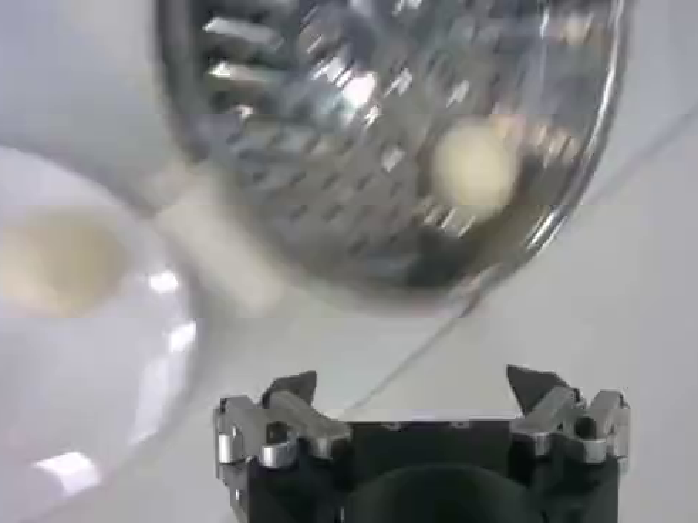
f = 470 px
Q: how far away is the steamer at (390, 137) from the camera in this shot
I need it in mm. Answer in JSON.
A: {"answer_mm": 330}
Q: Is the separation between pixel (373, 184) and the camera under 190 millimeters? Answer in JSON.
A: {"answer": false}
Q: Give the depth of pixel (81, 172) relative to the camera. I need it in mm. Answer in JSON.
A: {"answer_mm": 386}
